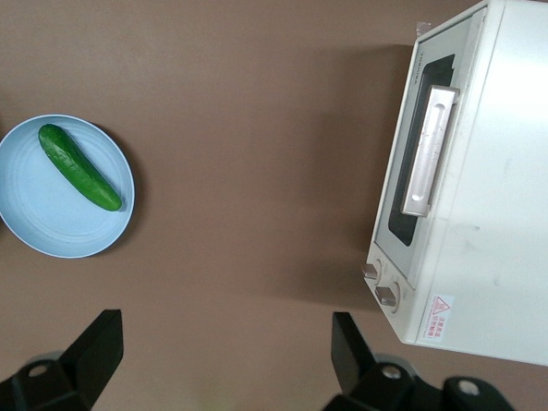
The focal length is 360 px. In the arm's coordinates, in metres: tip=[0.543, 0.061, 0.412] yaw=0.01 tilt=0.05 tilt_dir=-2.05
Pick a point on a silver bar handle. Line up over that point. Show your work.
Silver bar handle: pixel (442, 96)
Spot straight below the gripper: (257, 178)
Offset right in the image ≈ 0.190 m
Offset up in the image ≈ 0.106 m
Image right, in the arm's axes = (cos(yaw), sin(yaw)) = (cos(0.01), sin(0.01)) = (1.000, 0.010)
Image up, in the arm's axes = (-sin(yaw), cos(yaw)) = (-0.010, 1.000)
Move = offset right × image right + offset up × image up = 0.190 × (1.000, 0.010) + 0.106 × (-0.010, 1.000) = (0.189, 0.108) m
Target = tip + move = (0.543, 0.061) + (0.189, 0.108) = (0.732, 0.169) m
Distance to move = √(0.189² + 0.108²) = 0.218 m
Lined up before the move (within 0.02 m)? 0.218 ≥ 0.02, so no
